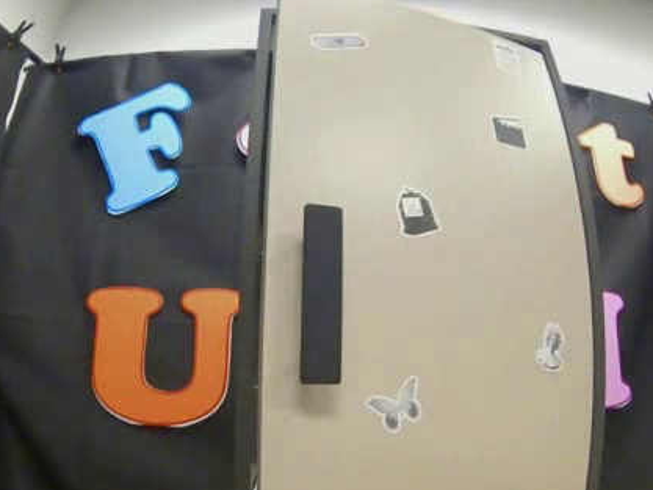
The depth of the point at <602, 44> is 160.2 cm.
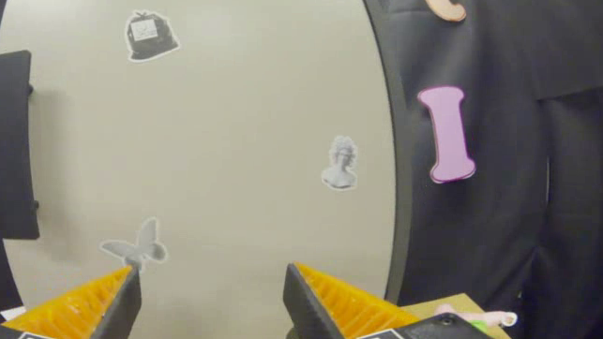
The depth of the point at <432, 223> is 81.4 cm.
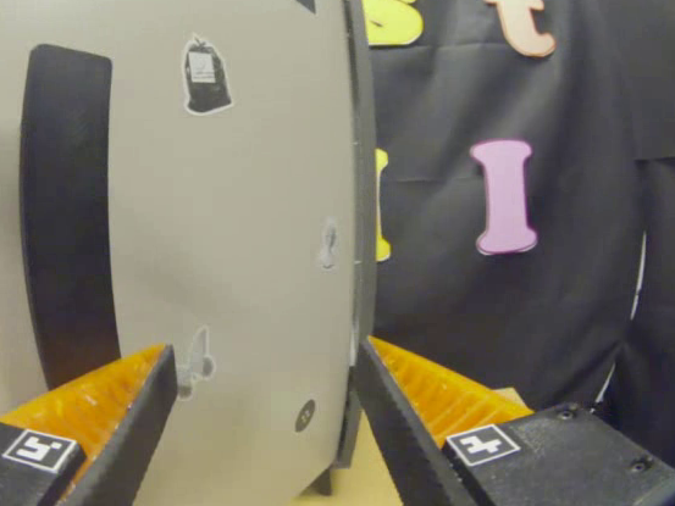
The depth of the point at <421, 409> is 11.6 cm.
